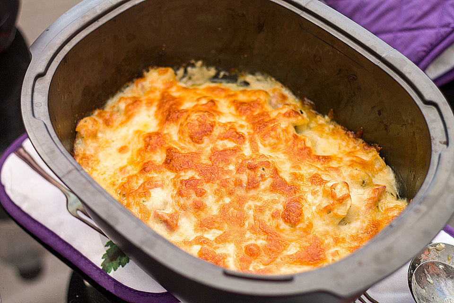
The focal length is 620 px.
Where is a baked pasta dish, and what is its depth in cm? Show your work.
Location: (237, 170)
Edge pixels: (78, 122), (393, 217)
Apparent size = √((393 − 78)² + (217 − 122)²) = 329 px
True size ≈ 23.0 cm
Distance = focal length × true size ÷ apparent size = 620 × 23.0 ÷ 329 = 43.3 cm
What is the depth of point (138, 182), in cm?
42.8
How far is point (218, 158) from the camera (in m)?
0.435
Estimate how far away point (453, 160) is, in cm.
36.2
